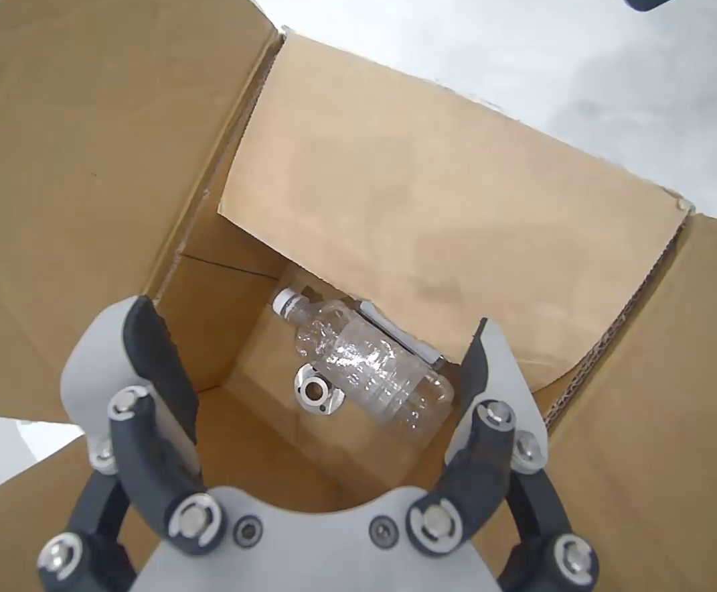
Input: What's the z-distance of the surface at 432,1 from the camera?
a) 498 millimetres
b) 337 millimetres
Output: b
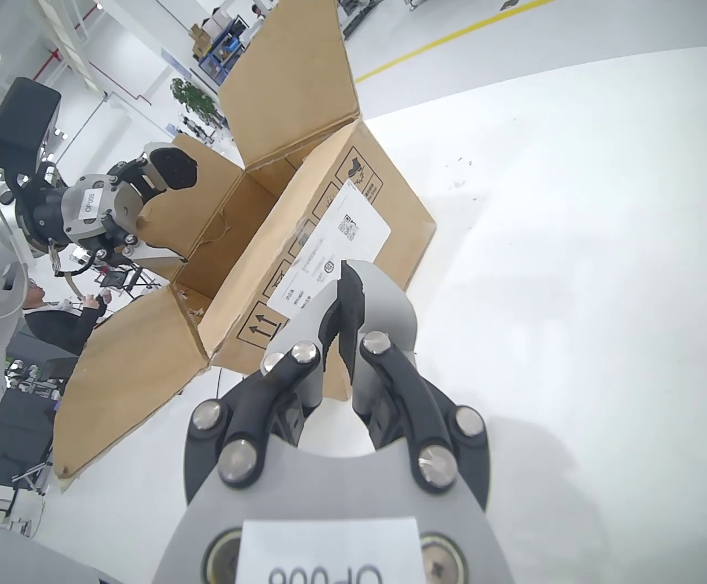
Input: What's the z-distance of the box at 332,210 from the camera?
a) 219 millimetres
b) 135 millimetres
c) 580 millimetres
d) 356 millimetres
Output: a
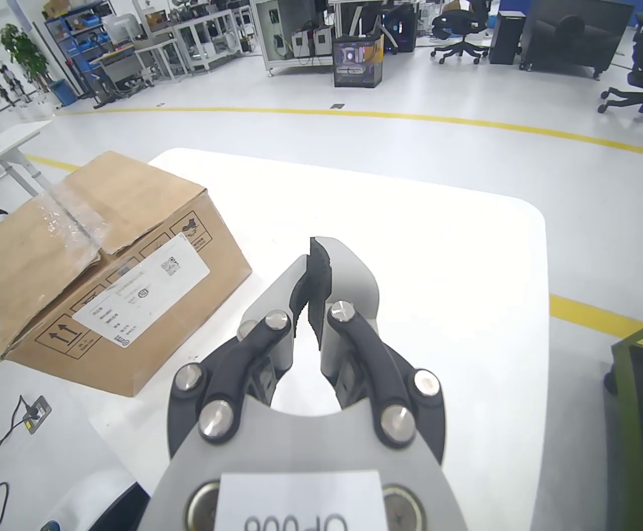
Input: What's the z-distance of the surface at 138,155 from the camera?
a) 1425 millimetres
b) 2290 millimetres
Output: b
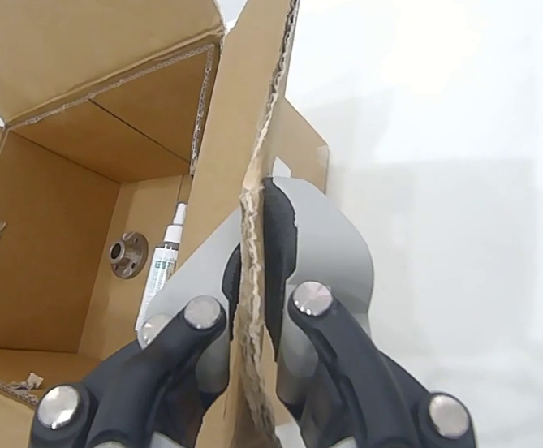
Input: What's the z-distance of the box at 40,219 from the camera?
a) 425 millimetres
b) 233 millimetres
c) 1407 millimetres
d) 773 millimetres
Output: a
